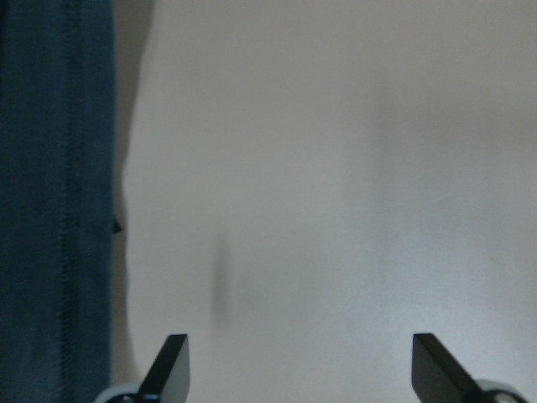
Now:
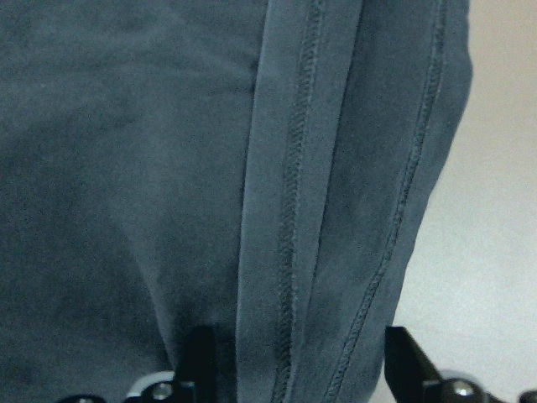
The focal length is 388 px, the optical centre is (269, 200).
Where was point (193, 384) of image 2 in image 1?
on the gripper
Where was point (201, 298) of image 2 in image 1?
out of view
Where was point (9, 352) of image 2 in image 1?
out of view
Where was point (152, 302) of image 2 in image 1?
out of view
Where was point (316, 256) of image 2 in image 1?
out of view
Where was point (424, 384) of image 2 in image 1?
on the gripper
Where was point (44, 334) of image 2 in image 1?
out of view
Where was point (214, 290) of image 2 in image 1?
out of view
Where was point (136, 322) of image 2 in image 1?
out of view
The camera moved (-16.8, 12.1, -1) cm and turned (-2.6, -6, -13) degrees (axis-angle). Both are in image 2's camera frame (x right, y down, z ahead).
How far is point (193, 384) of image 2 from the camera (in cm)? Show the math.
In image 1: it moves with the camera, so can't triangulate
Estimated depth: about 11.1 cm
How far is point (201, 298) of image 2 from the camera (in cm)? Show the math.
In image 1: out of view, so can't triangulate
Estimated depth: about 16.3 cm
